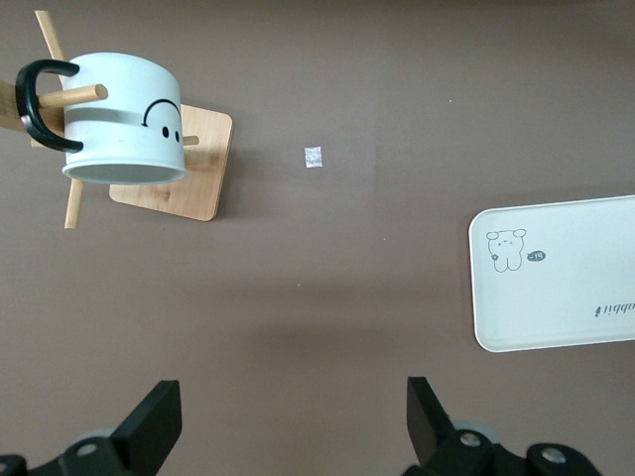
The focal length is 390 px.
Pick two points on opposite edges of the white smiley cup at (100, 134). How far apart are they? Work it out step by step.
Real size ≈ 10.8 cm
Edge pixels: (93, 54), (105, 182)
Size in pixels = sqrt((105 - 93)^2 + (182 - 54)^2) = 129 px
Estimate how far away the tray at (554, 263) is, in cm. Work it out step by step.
Real size ≈ 21.8 cm
Edge pixels: (549, 204), (562, 345)
Size in pixels = sqrt((562 - 549)^2 + (345 - 204)^2) = 142 px
Depth = focal length * real size / size in pixels = 390 * 21.8 / 142 = 59.9 cm
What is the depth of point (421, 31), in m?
0.553
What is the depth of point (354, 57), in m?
0.557
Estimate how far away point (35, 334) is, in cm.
59.9
